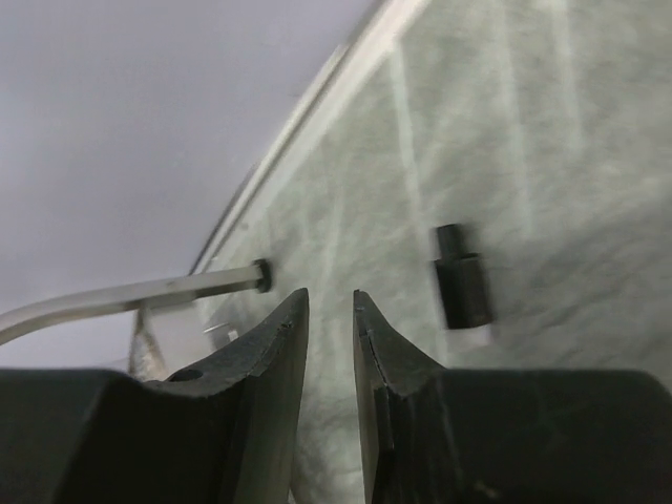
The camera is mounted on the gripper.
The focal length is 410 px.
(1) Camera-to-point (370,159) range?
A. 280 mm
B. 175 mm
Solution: B
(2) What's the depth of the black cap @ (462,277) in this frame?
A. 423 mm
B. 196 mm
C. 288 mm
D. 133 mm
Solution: D
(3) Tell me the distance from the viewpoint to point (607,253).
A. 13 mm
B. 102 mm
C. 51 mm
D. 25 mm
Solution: B
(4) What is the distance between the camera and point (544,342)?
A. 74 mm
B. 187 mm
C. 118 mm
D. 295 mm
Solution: C
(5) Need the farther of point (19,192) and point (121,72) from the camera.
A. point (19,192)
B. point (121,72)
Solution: A
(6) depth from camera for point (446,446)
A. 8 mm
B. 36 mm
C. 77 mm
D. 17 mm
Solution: B
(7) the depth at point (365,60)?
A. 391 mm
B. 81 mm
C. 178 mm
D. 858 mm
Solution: C
